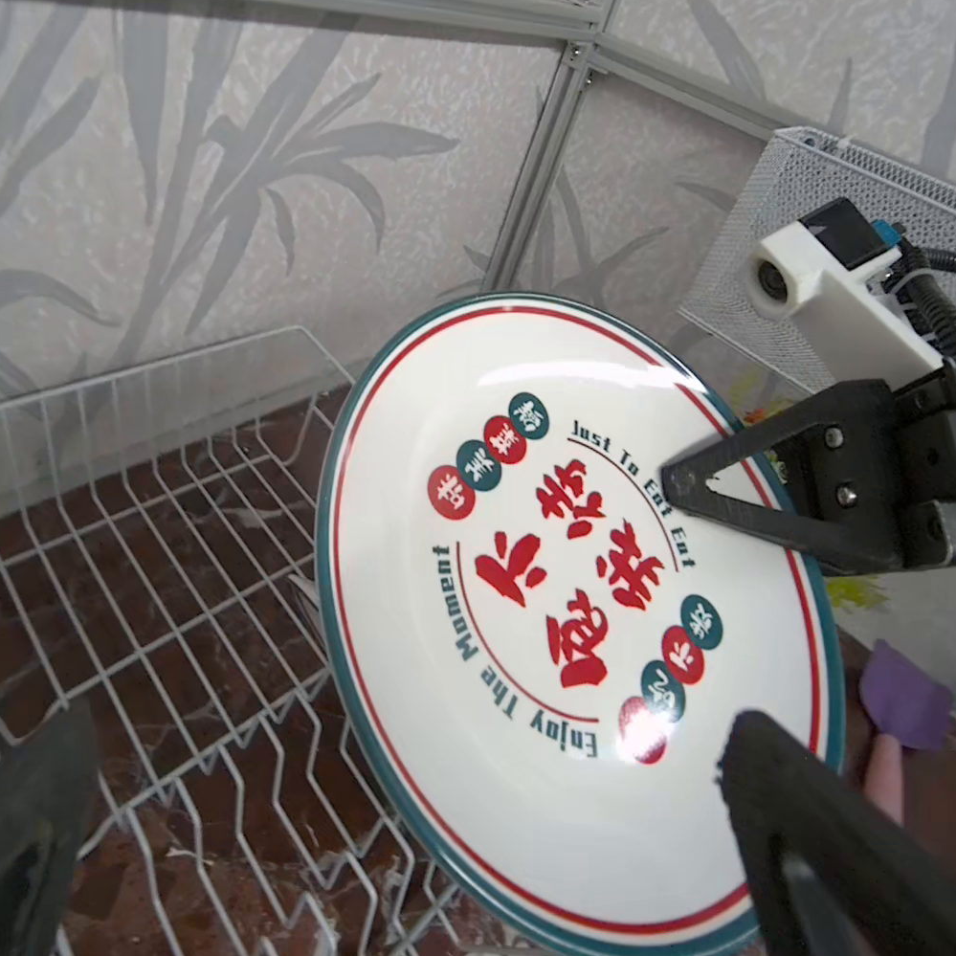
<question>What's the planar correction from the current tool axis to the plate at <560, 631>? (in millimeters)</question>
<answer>It's 52 millimeters to the right and 76 millimeters down.</answer>
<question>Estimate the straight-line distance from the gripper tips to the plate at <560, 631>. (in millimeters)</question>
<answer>132 millimeters in a straight line.</answer>
